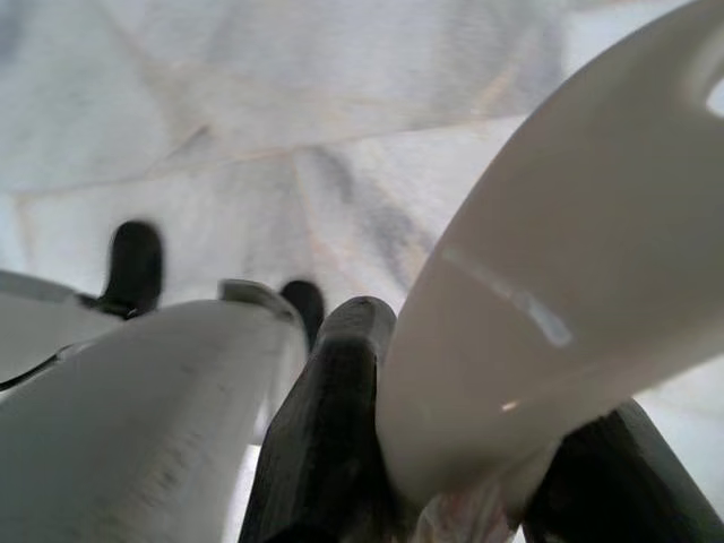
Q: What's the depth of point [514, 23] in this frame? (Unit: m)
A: 0.609
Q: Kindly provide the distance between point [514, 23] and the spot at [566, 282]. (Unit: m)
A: 0.654
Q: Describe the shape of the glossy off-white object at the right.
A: Curved and elongated, with rounded edges
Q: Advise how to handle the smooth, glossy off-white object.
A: Grip it firmly but gently, as its glossy surface may be slippery.
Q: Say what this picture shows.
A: A glossy off-white curved object sits between dark gripper fingers above a pale marble-look floor, with a greyish-white object and dark rounded shapes at the left.
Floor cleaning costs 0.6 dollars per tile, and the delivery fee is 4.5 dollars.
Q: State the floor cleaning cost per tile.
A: 0.6 dollars
